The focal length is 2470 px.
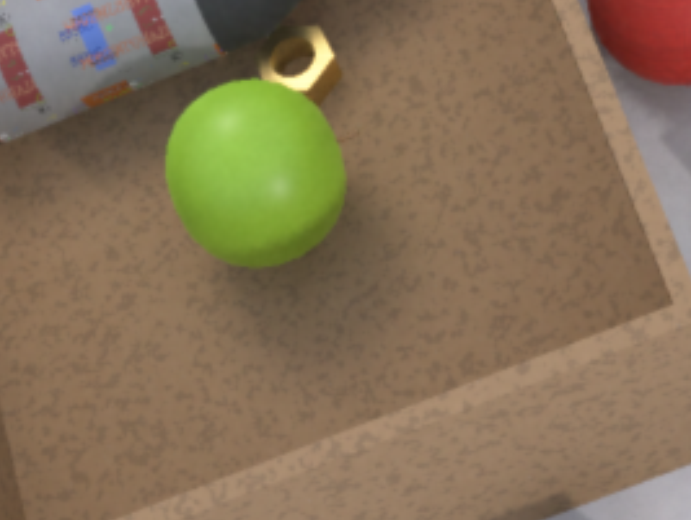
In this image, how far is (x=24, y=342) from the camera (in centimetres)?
107.2

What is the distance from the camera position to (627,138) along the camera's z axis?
2.956ft

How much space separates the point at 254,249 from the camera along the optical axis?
1008 mm

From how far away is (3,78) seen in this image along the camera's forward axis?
106.4cm

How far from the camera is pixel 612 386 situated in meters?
0.89

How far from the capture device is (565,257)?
1019 millimetres
